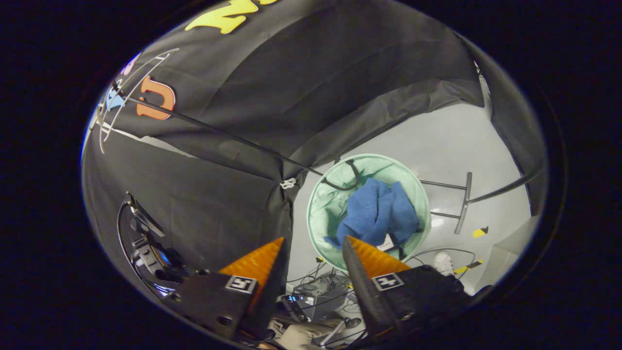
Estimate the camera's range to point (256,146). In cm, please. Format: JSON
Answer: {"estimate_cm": 61.0}
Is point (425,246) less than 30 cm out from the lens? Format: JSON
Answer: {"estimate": false}
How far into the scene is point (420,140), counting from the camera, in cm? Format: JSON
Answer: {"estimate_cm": 61.6}
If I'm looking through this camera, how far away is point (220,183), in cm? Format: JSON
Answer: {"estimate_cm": 82.1}
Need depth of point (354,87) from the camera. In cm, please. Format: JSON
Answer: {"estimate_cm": 57.6}
